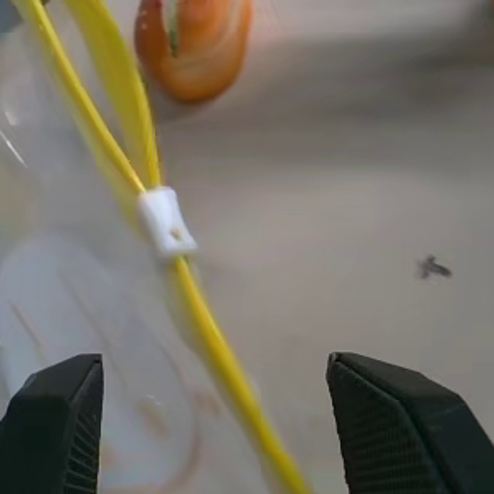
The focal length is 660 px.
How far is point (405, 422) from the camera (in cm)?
7.5
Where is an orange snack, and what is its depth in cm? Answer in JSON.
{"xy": [194, 15], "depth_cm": 23.7}
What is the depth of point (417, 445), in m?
0.071
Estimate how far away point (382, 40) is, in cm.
22.2
